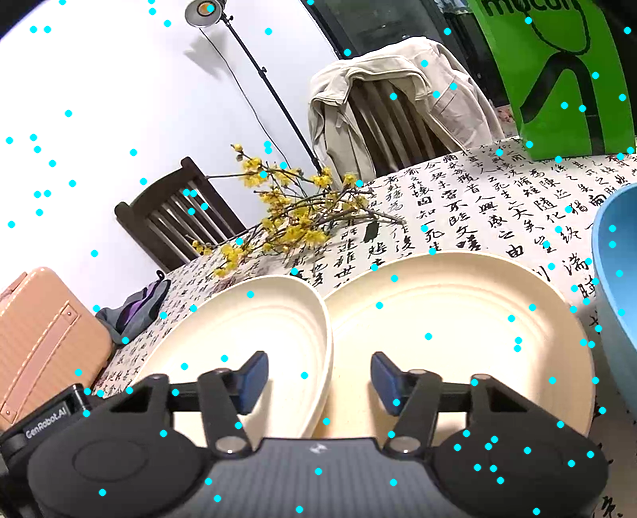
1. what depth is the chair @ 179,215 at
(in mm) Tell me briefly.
The camera is separated from the chair @ 179,215 by 897 mm.
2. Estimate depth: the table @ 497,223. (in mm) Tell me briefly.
The depth of the table @ 497,223 is 235 mm.
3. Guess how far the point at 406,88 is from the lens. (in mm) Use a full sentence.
From the viewpoint of this photo, the point at 406,88 is 788 mm away.
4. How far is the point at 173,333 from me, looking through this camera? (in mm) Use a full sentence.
From the look of it, the point at 173,333 is 251 mm from the camera.
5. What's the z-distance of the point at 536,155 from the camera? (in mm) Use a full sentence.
Seen from the camera, the point at 536,155 lies at a depth of 270 mm.
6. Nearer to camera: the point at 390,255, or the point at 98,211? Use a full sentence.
The point at 390,255 and the point at 98,211 differ in depth, and the closer of them is the point at 390,255.
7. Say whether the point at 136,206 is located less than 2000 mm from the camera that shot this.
yes
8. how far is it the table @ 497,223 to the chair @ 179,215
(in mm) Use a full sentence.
The vector from the table @ 497,223 to the chair @ 179,215 has a length of 935 mm.
